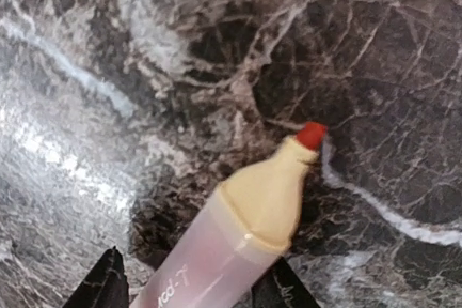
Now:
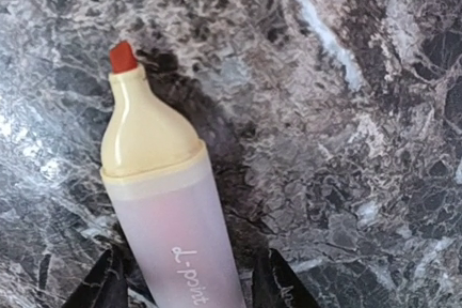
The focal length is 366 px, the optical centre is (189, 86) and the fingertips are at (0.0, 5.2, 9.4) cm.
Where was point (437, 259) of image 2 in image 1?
[359, 276]
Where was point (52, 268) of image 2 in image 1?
out of view
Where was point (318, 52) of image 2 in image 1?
[81, 92]
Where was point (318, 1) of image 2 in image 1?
[66, 50]
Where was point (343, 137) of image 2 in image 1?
[137, 161]
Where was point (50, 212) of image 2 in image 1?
out of view
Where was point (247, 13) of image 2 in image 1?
[21, 78]
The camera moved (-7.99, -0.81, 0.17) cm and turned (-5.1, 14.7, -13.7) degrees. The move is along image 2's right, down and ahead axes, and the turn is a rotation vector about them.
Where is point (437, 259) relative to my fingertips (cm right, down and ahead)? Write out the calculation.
Match in image 1: (359, 276)
Lens distortion: too large to triangulate
Estimated depth ≈ 10.3 cm
Right of the camera ≈ 9.2 cm
Down from the camera ≈ 6.4 cm
From the fingertips = (right, down, depth) - fingertips = (9.2, 6.4, 10.3) - (0.0, 5.2, 9.4) = (9.2, 1.2, 0.9) cm
Between the fingers? no
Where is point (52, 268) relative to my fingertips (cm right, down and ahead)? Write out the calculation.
Match in image 1: out of view, so can't triangulate
Estimated depth ≈ 9.4 cm
Right of the camera ≈ -4.1 cm
Down from the camera ≈ 5.4 cm
From the fingertips = (right, down, depth) - fingertips = (-4.1, 5.4, 9.4) - (0.0, 5.2, 9.4) = (-4.1, 0.2, 0.0) cm
Between the fingers? maybe
